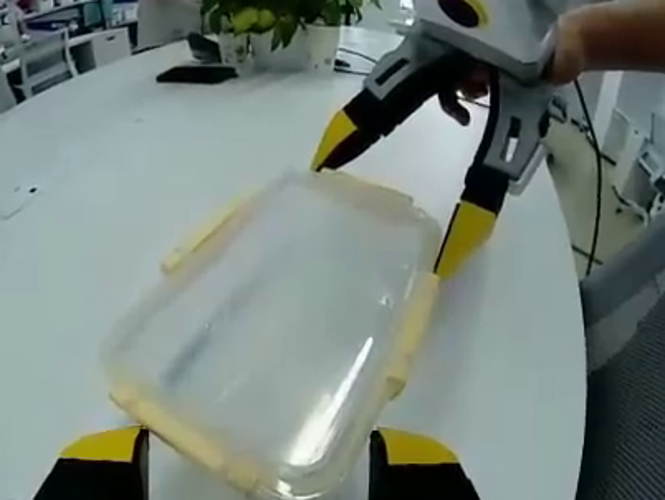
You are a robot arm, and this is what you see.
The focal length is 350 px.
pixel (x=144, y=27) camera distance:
124.7 cm
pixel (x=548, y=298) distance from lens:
27.1 cm
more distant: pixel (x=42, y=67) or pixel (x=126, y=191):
Pixel (x=42, y=67)
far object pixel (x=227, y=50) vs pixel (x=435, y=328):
Pixel (x=227, y=50)
